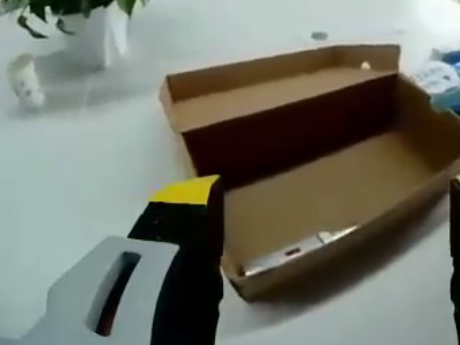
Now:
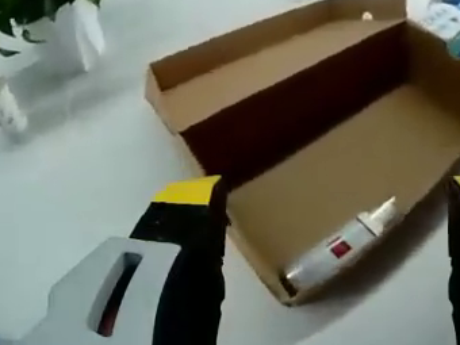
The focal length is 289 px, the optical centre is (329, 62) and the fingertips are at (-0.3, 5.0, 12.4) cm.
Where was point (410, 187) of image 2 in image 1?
[374, 218]
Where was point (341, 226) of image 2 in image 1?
[300, 240]
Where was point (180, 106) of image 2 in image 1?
[188, 115]
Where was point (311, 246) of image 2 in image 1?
[271, 252]
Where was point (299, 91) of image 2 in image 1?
[294, 120]
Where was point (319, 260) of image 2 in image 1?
[275, 265]
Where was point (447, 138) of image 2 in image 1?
[418, 182]
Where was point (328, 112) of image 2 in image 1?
[315, 144]
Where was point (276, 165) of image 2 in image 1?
[265, 179]
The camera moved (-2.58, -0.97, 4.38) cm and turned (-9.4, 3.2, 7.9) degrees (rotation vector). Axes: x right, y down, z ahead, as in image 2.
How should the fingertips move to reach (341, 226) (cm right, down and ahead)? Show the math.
Match in image 1: (300, 240)
Lens distortion: too large to triangulate
Depth by eye ≈ 23.3 cm
Right of the camera ≈ 1.1 cm
Down from the camera ≈ 15.1 cm
Offset = (right, down, depth) − fingertips = (1.1, 15.1, 23.3) − (-0.3, 5.0, 12.4) = (1.4, 10.1, 10.9) cm
Between the fingers? no
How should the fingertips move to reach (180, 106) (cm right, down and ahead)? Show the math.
Match in image 1: (188, 115)
Lens distortion: too large to triangulate
Depth by eye ≈ 26.8 cm
Right of the camera ≈ -15.5 cm
Down from the camera ≈ 4.5 cm
Offset = (right, down, depth) − fingertips = (-15.5, 4.5, 26.8) − (-0.3, 5.0, 12.4) = (-15.2, -0.5, 14.4) cm
Between the fingers? no
